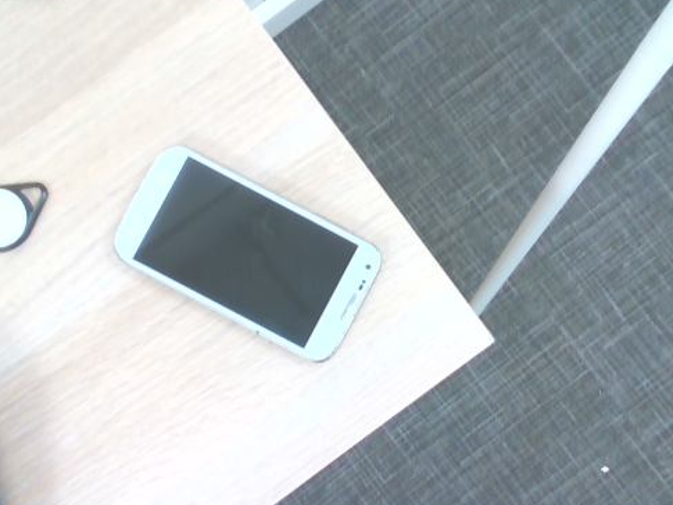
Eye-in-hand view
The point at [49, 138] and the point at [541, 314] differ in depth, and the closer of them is the point at [49, 138].
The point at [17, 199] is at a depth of 44.7 cm.
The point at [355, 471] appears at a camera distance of 120.3 cm.
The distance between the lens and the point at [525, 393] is 119.7 cm.
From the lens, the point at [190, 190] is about 42.9 cm away.
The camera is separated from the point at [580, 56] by 122.3 cm.
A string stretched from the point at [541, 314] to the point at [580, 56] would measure 38.1 cm.
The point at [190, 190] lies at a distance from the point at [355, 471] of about 85.4 cm.
